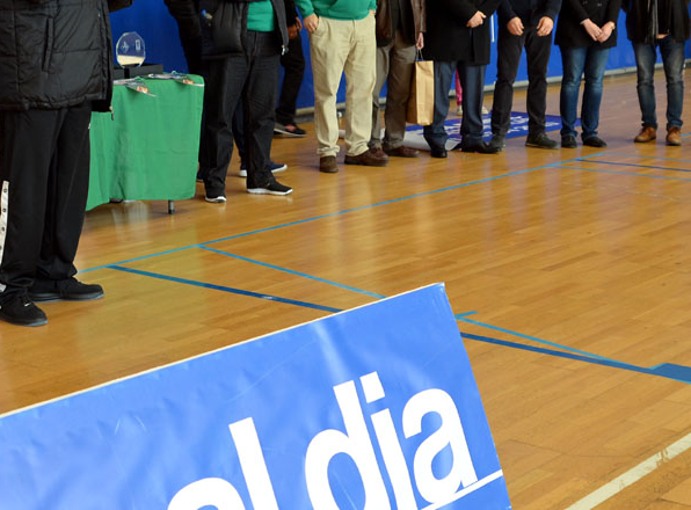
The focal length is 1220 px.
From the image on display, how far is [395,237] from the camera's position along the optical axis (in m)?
5.97

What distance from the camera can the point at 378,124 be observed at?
9.26 meters

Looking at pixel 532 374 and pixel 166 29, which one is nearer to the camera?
pixel 532 374

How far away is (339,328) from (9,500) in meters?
0.81

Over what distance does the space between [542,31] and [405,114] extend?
1.10 metres

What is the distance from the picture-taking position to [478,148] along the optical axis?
8.84 m

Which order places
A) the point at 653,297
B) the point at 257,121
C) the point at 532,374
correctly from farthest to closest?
the point at 257,121, the point at 653,297, the point at 532,374

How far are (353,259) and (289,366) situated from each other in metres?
3.18

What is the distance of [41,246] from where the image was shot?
4690 millimetres

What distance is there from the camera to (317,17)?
7.70 m

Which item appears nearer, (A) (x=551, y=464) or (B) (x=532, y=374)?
(A) (x=551, y=464)

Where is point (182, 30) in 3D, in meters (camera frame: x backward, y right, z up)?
(-8.02, -1.08, 1.49)

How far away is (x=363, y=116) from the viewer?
27.0ft

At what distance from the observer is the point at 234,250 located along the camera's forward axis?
5716mm

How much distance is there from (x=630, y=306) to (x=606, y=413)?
122cm

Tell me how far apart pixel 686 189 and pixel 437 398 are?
5001 millimetres

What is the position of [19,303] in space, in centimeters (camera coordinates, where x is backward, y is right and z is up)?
(-452, -123, -18)

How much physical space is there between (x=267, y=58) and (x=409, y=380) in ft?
15.6

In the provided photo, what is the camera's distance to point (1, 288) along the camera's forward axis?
453 cm

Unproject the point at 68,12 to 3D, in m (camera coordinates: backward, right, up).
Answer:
(-4.34, -1.00, 0.88)

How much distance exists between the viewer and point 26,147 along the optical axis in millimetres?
4346

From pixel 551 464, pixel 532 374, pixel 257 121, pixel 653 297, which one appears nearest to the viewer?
pixel 551 464
